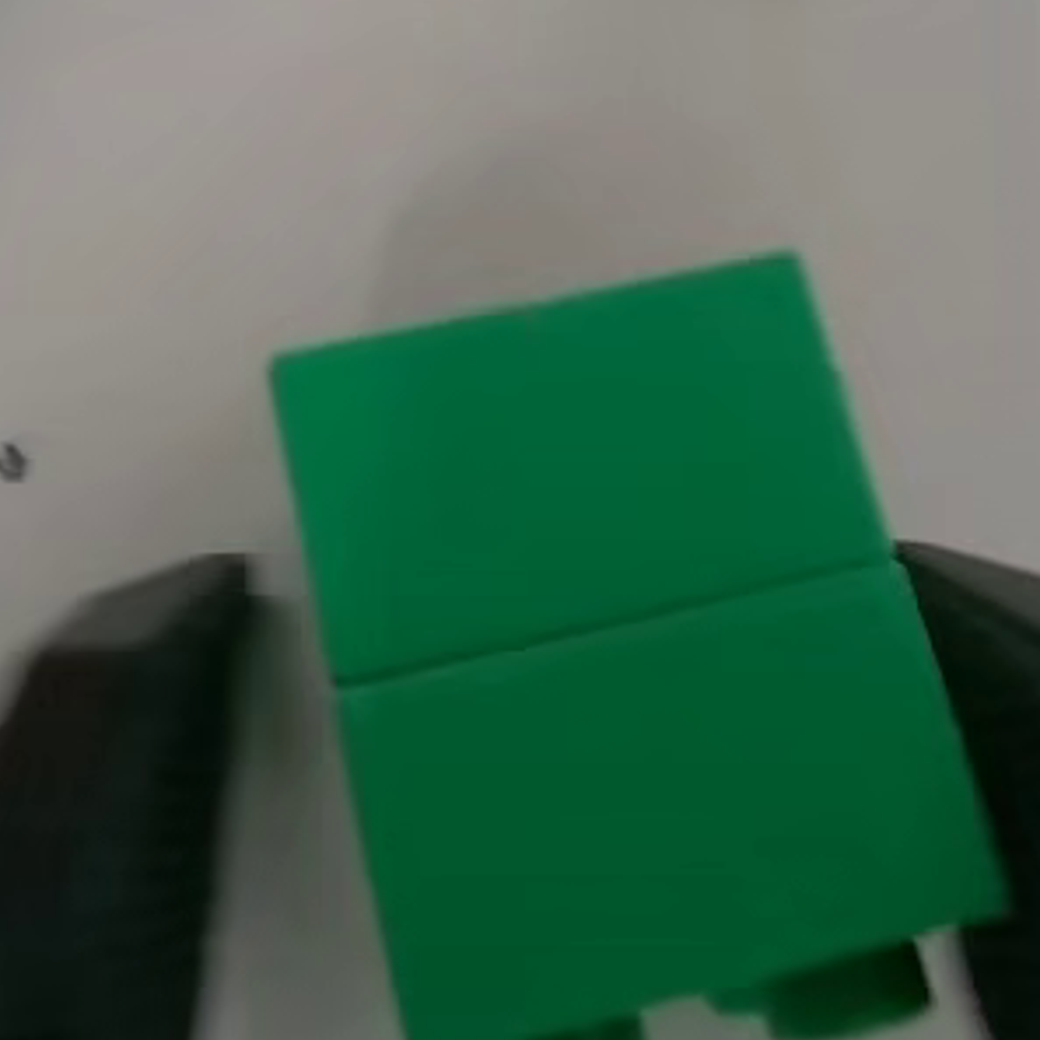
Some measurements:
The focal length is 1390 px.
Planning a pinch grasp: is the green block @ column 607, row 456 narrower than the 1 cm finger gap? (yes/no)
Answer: no
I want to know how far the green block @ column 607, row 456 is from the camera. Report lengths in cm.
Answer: 8.3 cm
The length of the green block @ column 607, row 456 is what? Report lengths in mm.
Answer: 33 mm
